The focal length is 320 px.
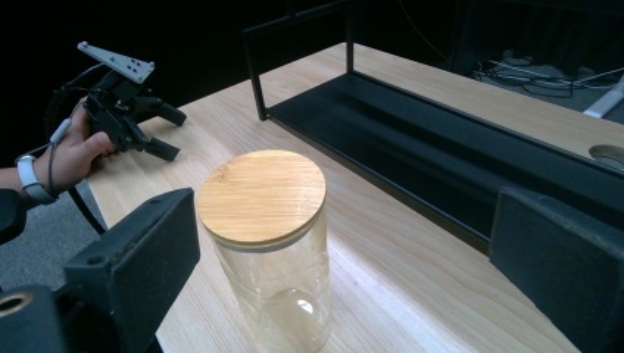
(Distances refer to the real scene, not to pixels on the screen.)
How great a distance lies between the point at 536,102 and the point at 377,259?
15.65 inches

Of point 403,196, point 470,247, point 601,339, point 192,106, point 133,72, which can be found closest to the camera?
point 601,339

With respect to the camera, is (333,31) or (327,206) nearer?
(327,206)

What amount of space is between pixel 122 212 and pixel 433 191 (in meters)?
0.363

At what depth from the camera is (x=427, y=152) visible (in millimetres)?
401

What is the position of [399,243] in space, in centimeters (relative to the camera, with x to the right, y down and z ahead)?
(8.9, 6.6, 32.1)

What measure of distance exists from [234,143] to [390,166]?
231 millimetres

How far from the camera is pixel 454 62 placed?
5.348ft

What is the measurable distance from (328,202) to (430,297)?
146 mm

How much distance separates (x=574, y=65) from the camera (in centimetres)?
174.2

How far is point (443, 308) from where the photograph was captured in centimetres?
26.8

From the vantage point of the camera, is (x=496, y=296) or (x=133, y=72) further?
(x=133, y=72)

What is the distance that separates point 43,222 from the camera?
1247 millimetres

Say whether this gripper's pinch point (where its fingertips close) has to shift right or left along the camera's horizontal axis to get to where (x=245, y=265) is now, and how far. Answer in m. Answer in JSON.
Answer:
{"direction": "left", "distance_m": 0.041}

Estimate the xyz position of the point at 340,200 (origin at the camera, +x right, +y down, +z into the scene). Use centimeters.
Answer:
(3.5, 2.7, 37.0)

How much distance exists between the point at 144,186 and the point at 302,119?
0.236 metres

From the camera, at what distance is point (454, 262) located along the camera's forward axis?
29.9cm

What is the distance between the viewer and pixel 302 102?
0.522 m

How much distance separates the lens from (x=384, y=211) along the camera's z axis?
13.94 inches

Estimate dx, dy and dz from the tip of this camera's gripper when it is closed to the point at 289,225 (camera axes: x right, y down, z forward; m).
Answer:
(-0.019, 0.014, 0.036)

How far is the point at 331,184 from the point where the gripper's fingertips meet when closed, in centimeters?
27.9

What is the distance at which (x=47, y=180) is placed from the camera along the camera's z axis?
416mm

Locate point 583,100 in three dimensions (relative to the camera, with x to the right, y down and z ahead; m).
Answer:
(1.372, -0.386, 1.594)

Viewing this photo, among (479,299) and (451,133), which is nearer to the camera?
(479,299)

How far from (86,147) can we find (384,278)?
397mm

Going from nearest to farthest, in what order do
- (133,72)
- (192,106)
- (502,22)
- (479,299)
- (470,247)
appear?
1. (479,299)
2. (470,247)
3. (133,72)
4. (192,106)
5. (502,22)

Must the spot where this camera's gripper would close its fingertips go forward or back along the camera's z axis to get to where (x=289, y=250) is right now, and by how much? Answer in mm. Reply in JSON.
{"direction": "forward", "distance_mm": 41}
